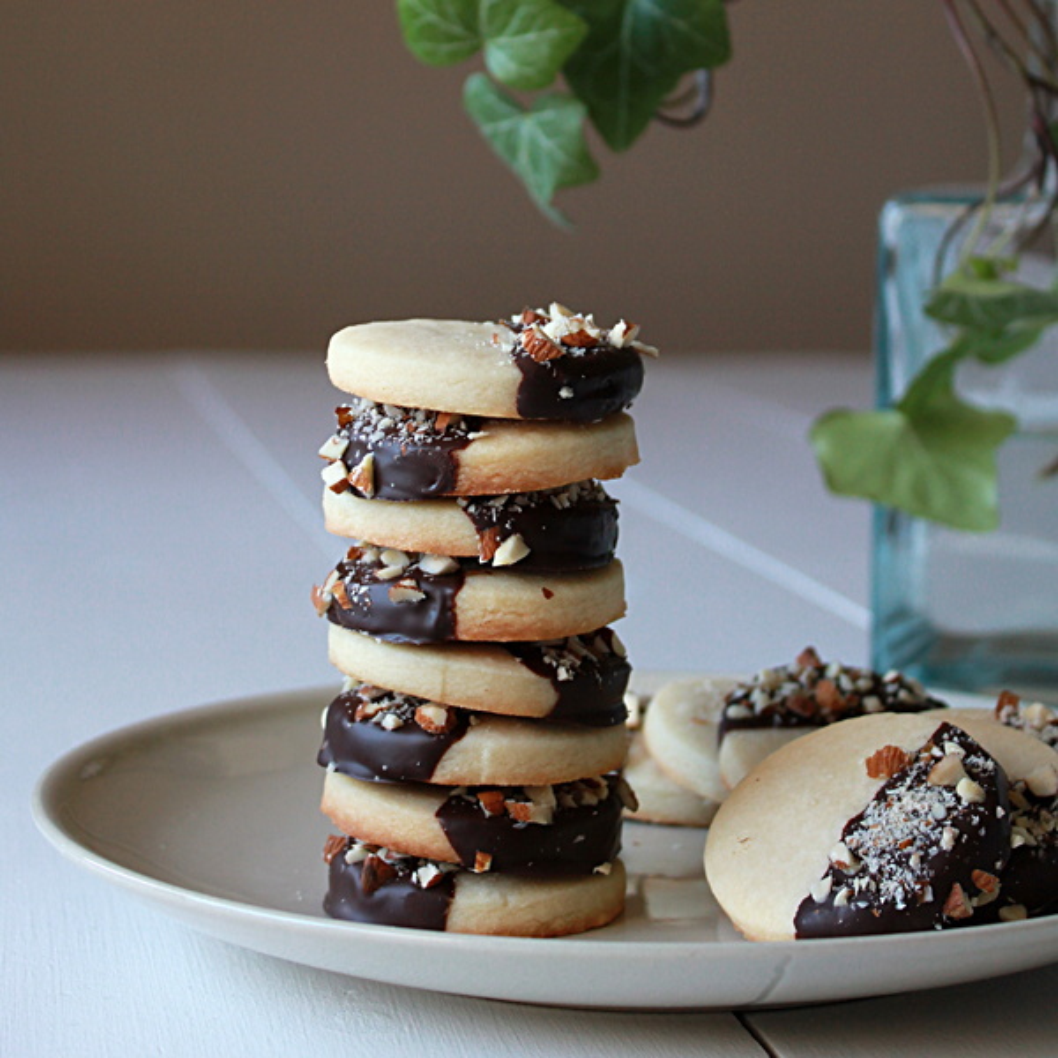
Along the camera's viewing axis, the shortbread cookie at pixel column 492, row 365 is 423 millimetres out.
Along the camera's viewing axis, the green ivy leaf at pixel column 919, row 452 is 591 millimetres out.
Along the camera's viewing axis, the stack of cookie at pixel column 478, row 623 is 429 millimetres out.
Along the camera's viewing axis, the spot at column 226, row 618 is 718 millimetres out.
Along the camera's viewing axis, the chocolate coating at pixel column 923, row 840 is 410 millimetres out.
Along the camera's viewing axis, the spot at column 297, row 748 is 538 millimetres out.
